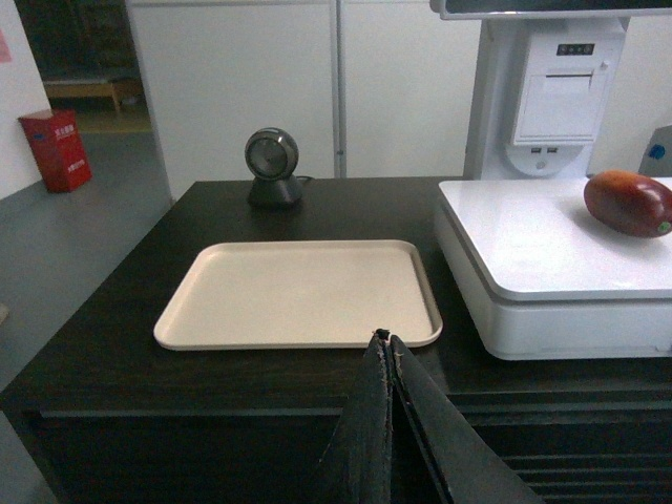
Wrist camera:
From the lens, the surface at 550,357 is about 37.5 centimeters away.
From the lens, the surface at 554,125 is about 59.3 centimeters away.
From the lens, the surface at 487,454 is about 6.6 centimeters away.
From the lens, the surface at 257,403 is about 37.1 centimeters away.
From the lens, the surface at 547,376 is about 38.3 centimeters away.
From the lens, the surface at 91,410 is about 37.0 centimeters away.
